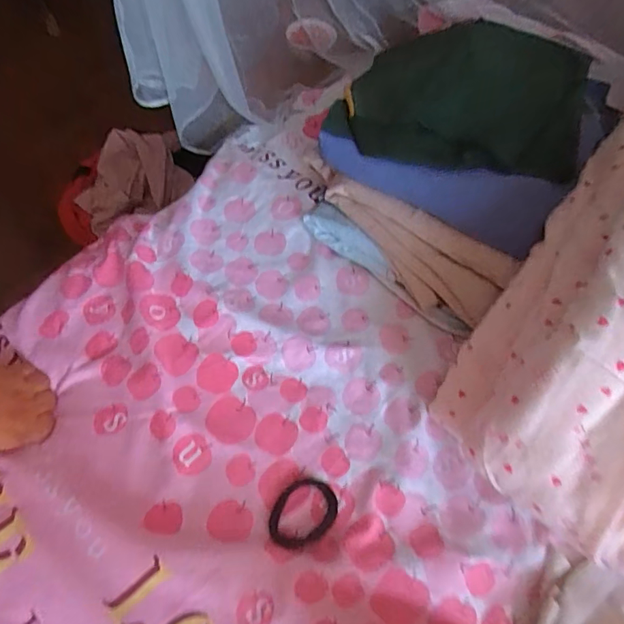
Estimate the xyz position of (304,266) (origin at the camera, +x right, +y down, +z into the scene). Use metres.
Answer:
(-0.009, -0.054, 0.561)

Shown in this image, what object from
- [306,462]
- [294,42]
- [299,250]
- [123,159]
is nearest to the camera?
[306,462]

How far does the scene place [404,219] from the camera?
50.4cm

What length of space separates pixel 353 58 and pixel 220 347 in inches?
21.51

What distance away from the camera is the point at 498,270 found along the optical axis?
48.0 centimetres

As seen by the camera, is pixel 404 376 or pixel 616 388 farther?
pixel 404 376

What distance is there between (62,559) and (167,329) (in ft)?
0.763

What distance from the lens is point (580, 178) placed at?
18.69 inches

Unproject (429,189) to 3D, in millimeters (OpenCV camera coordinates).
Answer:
(127, -132, 505)

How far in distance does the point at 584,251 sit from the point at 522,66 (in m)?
0.264

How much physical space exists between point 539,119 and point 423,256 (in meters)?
0.200

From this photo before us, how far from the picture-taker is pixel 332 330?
524 mm

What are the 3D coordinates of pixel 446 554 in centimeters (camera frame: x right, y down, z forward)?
(11.7, 21.0, 40.4)

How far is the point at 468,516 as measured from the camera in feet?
1.393

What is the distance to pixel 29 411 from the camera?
45.3cm

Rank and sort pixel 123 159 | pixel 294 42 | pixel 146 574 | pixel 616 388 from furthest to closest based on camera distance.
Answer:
pixel 123 159 > pixel 294 42 > pixel 146 574 > pixel 616 388

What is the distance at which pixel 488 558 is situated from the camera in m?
0.403

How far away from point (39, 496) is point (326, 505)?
0.261 m

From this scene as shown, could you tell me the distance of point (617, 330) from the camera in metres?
0.330

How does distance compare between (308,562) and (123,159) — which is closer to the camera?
(308,562)

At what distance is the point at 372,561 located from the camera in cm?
39.8

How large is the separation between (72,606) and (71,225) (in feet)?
4.034

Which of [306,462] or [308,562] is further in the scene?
[306,462]
